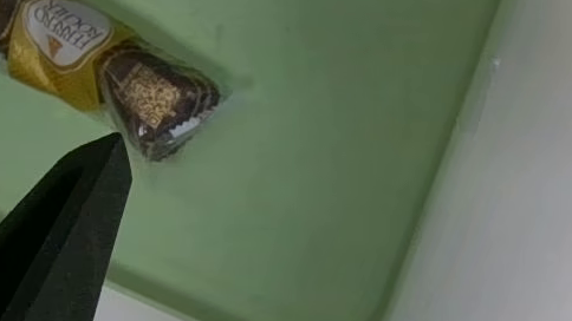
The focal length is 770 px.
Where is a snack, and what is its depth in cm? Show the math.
Location: (23, 26)
Opposite edges: (59, 97), (105, 16)
Size in pixels = √((105 - 59)² + (97 - 16)²) = 93 px
Actual size ≈ 3.7 cm
Distance from the camera = focal length × actual size / size in pixels = 770 × 3.7 / 93 = 30.6 cm
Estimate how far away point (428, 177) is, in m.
0.303
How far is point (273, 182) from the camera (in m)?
0.316
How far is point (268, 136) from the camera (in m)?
0.316
